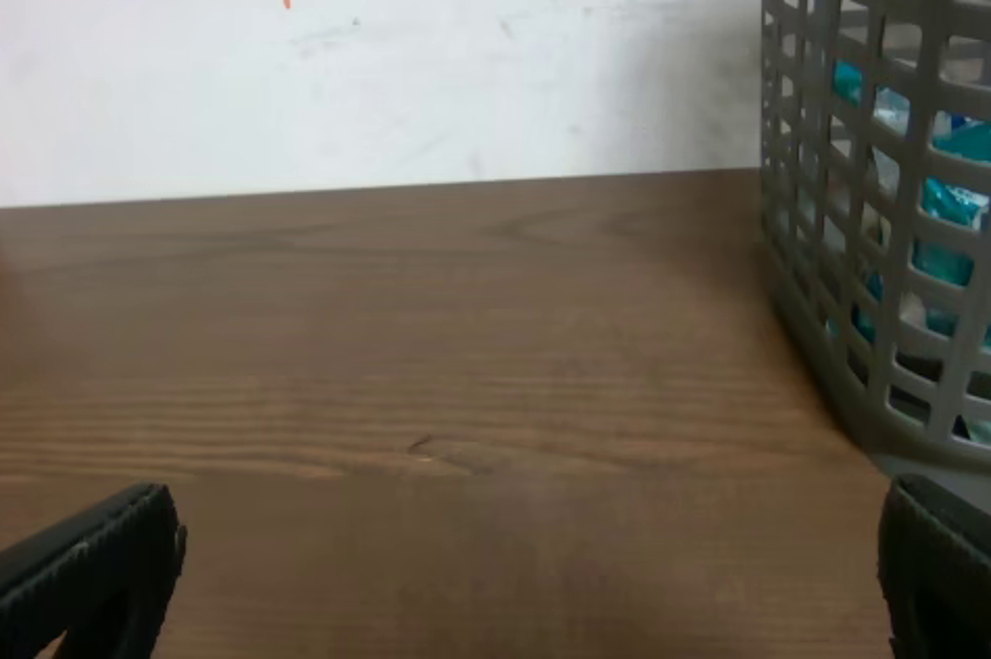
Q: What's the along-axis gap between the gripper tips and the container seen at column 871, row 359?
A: 6.6 in
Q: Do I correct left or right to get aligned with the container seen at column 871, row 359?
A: right
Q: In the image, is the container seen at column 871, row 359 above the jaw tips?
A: yes
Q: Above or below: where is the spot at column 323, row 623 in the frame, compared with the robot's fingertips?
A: below
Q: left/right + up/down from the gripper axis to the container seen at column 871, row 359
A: right: 6.1 in and down: 3.1 in
